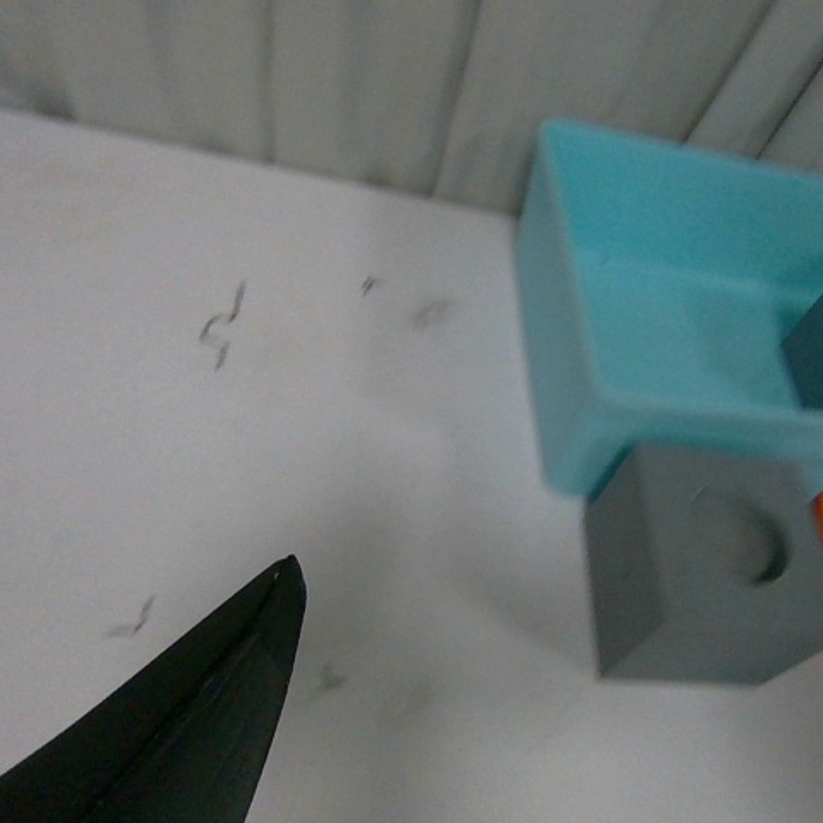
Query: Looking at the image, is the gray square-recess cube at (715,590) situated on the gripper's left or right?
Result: right
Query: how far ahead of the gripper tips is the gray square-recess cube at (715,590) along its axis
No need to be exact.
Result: 5 inches
